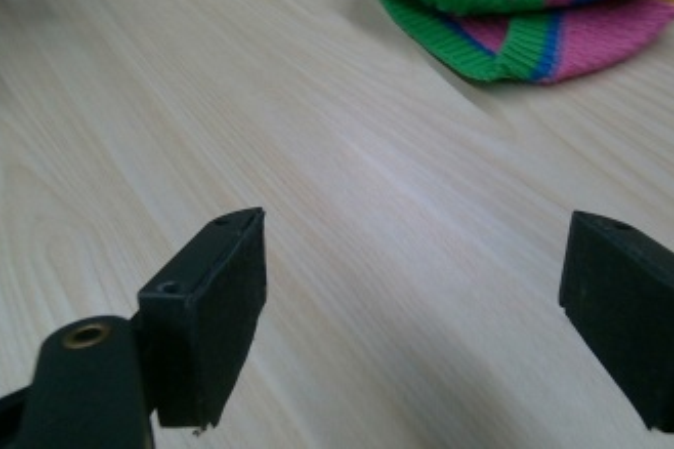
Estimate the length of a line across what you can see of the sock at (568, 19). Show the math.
Real size ≈ 12.9 cm
Edges: (394, 19), (672, 19)
Apparent size = 672 − 394 = 278 px
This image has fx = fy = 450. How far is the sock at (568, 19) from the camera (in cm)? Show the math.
Distance from the camera = focal length × real size ÷ apparent size = 450 × 12.9 ÷ 278 = 20.9 cm
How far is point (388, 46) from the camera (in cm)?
22.1
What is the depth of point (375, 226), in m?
0.17
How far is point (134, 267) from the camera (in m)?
0.17
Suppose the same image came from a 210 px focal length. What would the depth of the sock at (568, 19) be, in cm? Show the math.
Distance from the camera = focal length × real size ÷ apparent size = 210 × 12.9 ÷ 278 = 9.7 cm
